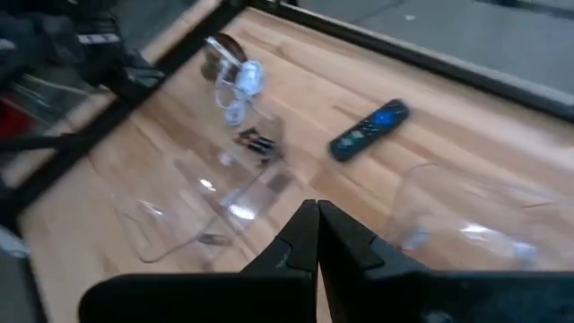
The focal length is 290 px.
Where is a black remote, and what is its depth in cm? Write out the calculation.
Position in the image: (378, 125)
Opposite edges: (332, 155), (406, 105)
Apparent size = √((406 - 332)² + (155 - 105)²) = 89 px
Actual size ≈ 13.9 cm
Distance from the camera = focal length × actual size / apparent size = 290 × 13.9 / 89 = 45.3 cm
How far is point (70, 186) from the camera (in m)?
0.626
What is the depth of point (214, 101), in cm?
61.6
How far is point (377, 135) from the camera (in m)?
0.443
